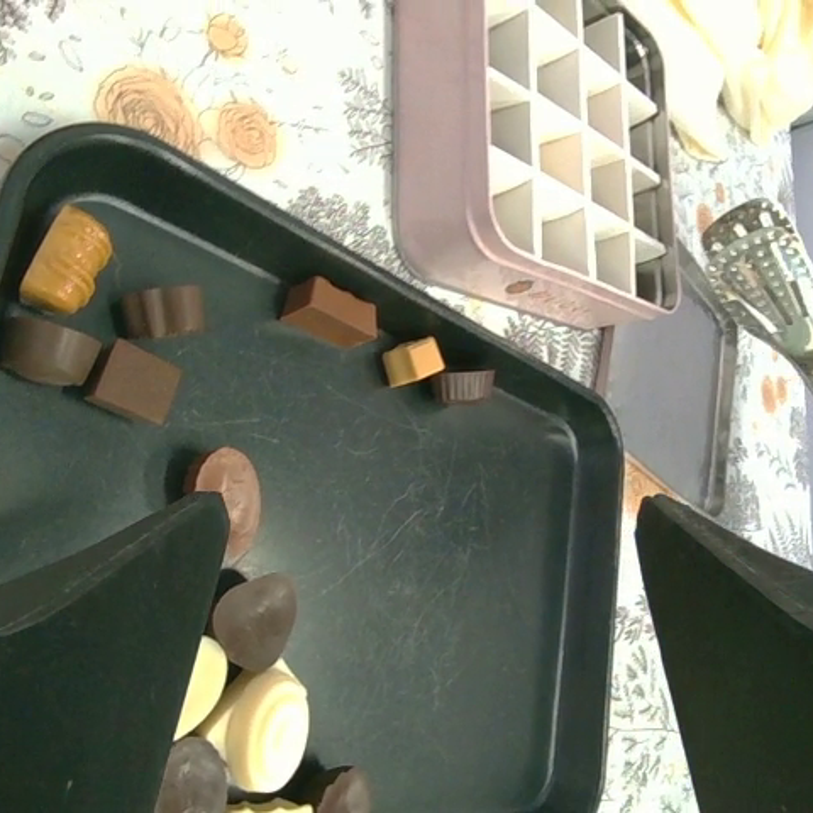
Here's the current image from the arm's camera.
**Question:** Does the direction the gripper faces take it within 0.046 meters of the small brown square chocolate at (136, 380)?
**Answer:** No.

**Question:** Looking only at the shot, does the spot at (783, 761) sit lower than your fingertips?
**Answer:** Yes.

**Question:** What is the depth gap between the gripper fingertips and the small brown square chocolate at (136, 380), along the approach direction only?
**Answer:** 7.3 centimeters.

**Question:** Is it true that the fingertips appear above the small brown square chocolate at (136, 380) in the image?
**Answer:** No.

